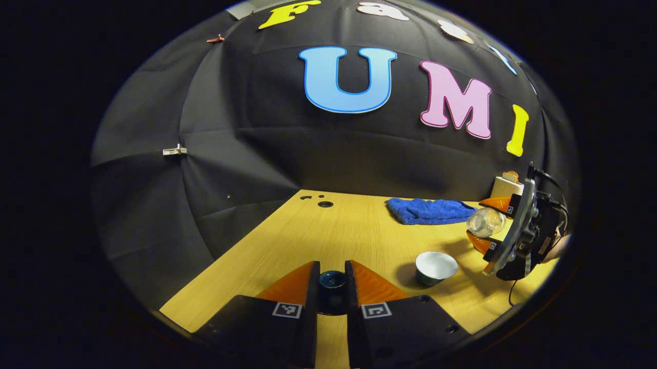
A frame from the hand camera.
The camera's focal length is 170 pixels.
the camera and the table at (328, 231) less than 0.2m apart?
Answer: No
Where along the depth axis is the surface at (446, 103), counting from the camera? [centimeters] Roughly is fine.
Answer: 39cm
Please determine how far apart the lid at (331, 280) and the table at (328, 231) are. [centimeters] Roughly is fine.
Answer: 30cm
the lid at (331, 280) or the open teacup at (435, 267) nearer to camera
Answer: The lid
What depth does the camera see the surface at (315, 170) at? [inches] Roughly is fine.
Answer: 25in
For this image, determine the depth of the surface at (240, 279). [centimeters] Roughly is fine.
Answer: 20cm
